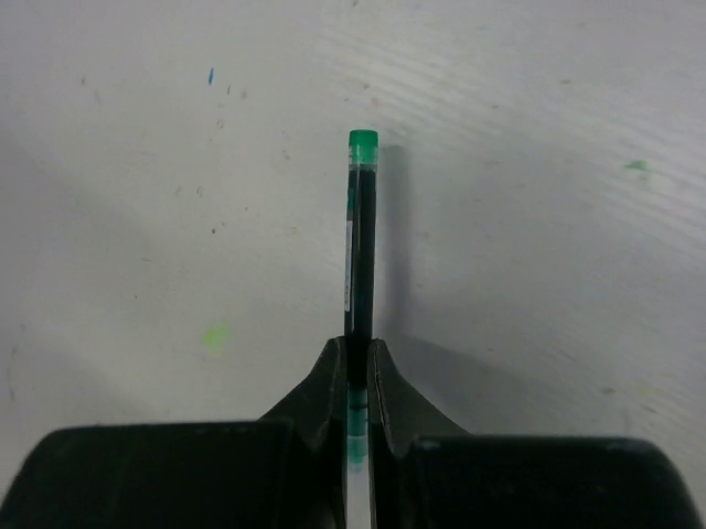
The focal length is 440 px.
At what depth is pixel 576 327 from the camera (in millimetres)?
137

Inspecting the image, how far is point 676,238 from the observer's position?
123 mm

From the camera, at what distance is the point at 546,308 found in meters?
0.140

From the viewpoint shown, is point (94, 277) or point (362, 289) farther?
point (94, 277)

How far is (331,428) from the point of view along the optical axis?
7.8 centimetres

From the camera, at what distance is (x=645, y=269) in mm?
127

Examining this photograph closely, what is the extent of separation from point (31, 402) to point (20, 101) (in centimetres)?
17.9

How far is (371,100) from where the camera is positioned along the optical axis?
151 millimetres

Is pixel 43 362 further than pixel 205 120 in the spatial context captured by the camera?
Yes

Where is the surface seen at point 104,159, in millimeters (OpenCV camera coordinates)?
(-124, -54, 207)

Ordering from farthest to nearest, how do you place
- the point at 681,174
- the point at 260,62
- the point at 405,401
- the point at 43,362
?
the point at 43,362 > the point at 260,62 > the point at 681,174 > the point at 405,401

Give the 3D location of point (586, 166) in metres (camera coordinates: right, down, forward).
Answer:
(0.067, -0.031, 0.129)

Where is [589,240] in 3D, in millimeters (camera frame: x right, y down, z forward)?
(70, -9, 132)

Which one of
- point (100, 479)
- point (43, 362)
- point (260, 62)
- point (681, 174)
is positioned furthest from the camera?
point (43, 362)

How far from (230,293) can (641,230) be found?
0.156 m

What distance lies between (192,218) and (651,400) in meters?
0.186

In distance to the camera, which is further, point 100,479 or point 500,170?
point 500,170

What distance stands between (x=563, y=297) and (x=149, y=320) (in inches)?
7.32

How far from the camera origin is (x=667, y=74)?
0.118 metres

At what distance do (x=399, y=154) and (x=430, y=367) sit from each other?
0.077 meters

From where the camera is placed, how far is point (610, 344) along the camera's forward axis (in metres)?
0.134

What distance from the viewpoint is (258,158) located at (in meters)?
0.173
